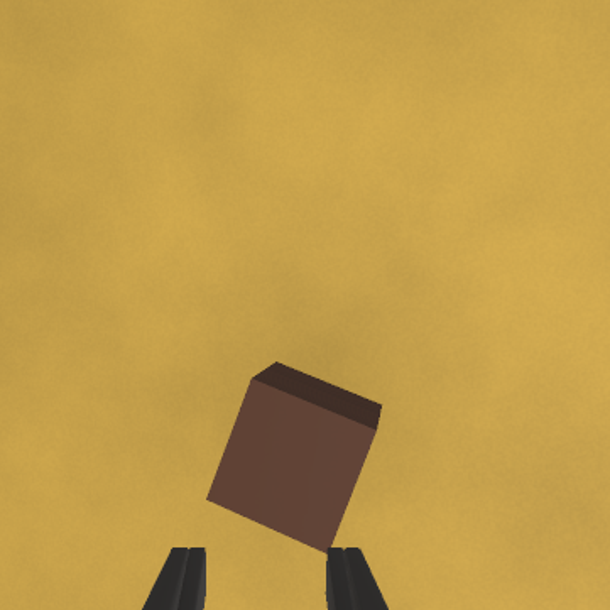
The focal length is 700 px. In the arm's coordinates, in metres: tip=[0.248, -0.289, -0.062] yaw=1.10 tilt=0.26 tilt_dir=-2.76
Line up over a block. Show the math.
Block: pixel (294, 455)
Spot straight below the gripper: (300, 499)
Offset right in the picture ~ -0.002 m
Offset up in the picture ~ 0.009 m
Picture right, in the arm's axes = (cos(yaw), sin(yaw)) = (cos(1.10), sin(1.10)) = (0.454, 0.891)
Picture up, in the arm's axes = (-sin(yaw), cos(yaw)) = (-0.891, 0.454)
Move = offset right * picture right + offset up * picture up = -0.002 * (0.454, 0.891) + 0.009 * (-0.891, 0.454) = (-0.009, 0.002) m
New position = tip + move = (0.248, -0.289) + (-0.009, 0.002) = (0.239, -0.287) m
Distance to move = sqrt((-0.009)**2 + 0.002**2) = 0.009 m
Lined up before the move (within 0.02 m)? 0.009 < 0.02, so yes
